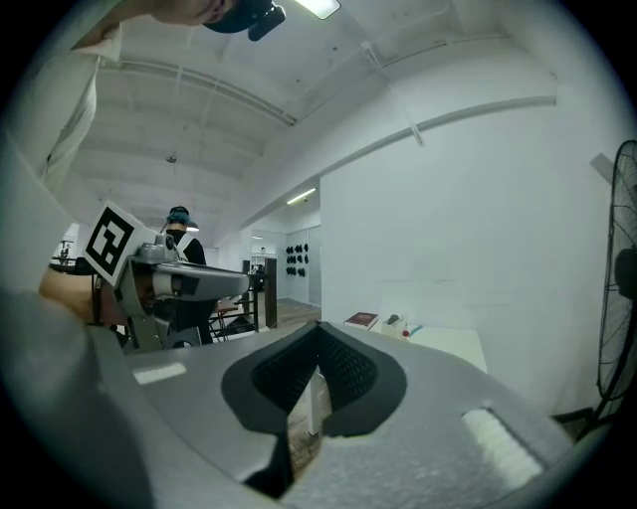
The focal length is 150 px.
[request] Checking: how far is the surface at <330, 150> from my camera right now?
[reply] 130.8 cm
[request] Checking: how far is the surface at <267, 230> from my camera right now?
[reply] 476.0 cm
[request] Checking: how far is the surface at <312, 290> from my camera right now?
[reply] 403.0 cm
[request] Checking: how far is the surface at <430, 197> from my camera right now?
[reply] 76.8 cm
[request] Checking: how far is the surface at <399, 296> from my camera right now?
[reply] 87.4 cm
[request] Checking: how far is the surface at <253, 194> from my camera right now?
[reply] 273.1 cm
